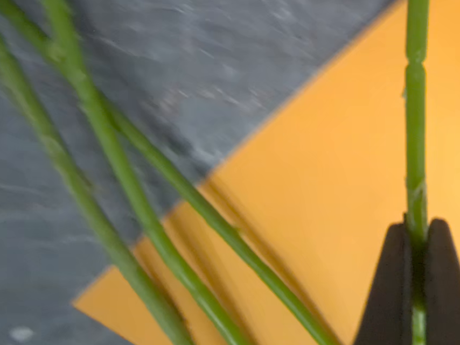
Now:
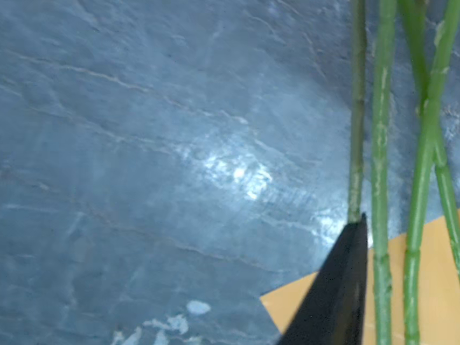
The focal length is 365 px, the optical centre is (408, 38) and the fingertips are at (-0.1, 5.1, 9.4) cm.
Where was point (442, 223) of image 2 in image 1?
[187, 206]
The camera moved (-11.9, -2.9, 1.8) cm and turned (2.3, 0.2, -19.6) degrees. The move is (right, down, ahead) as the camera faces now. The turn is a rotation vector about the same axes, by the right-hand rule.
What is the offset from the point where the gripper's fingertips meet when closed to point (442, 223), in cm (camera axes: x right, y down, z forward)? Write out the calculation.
In image 1: (187, 206)
Lens distortion: small
Corrected for the turn = (187, 206) rotated by (-2.3, -0.2, 19.6) degrees = (135, 138)
Disparity in x = 135 − 442 = -307 px
Pixels from centre = 135 − 408 = -273 px
Depth = (focal length × move right − pixels from centre × move ahead) ÷ disparity = (365 × (-11.9) − (-273) × 1.8) ÷ (-307) = (-4343.5 − (-491.4)) ÷ (-307) = -3852.1 ÷ (-307) = 12.5 cm
Right of the camera ≈ 1.1 cm
Down from the camera ≈ 5.9 cm
Offset = (right, down, depth) − fingertips = (1.1, 5.9, 12.5) − (-0.1, 5.1, 9.4) = (1.2, 0.8, 3.1) cm
Between the fingers? no
